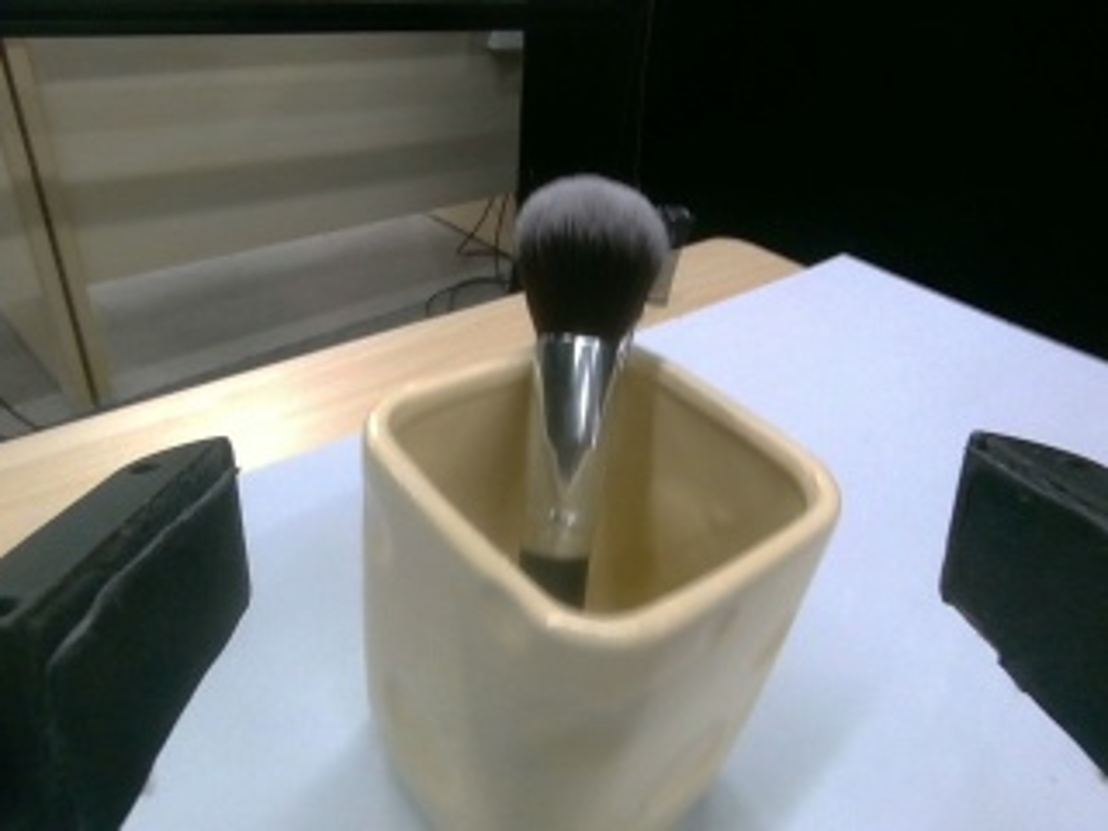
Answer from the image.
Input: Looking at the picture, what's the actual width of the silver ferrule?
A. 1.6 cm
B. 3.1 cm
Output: A.
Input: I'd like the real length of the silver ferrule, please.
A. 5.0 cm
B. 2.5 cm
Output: A.
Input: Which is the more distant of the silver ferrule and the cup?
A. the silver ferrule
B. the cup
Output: A.
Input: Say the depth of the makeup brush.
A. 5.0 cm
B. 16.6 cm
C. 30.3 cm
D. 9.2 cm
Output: B.
